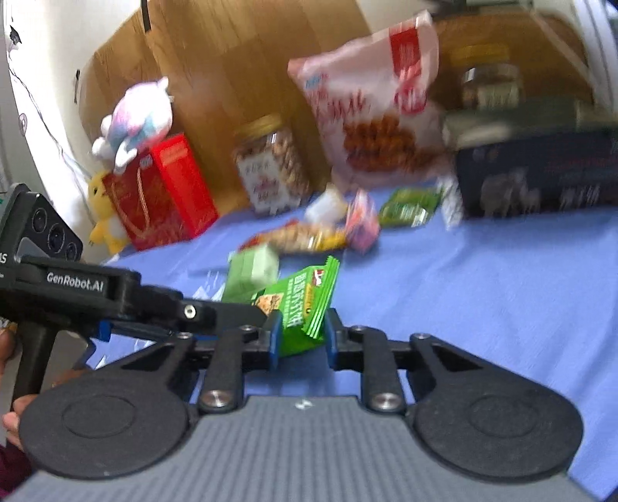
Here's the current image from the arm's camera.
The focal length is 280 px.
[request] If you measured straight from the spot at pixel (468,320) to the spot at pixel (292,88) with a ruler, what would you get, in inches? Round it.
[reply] About 17 inches
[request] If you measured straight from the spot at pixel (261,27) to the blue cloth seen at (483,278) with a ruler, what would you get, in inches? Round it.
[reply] About 19 inches
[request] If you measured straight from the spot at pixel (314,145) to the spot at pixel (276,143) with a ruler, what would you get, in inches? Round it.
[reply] About 3 inches
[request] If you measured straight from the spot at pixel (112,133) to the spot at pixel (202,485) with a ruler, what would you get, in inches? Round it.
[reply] About 22 inches
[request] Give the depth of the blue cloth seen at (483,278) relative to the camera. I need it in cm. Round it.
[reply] About 17 centimeters
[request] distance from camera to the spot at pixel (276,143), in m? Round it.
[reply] About 0.42 meters
